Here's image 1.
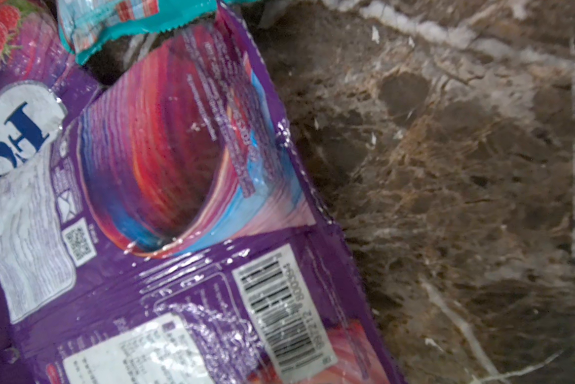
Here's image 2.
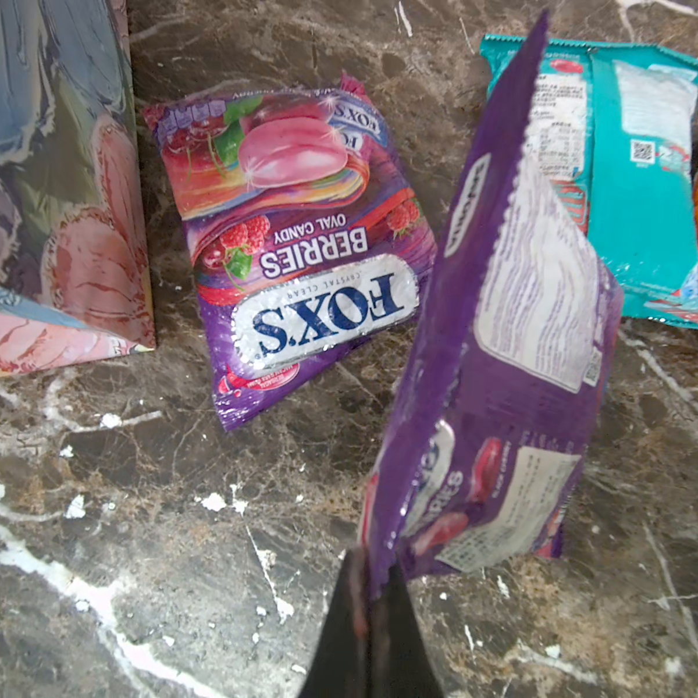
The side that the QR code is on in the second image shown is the right.
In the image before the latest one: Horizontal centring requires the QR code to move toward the right.
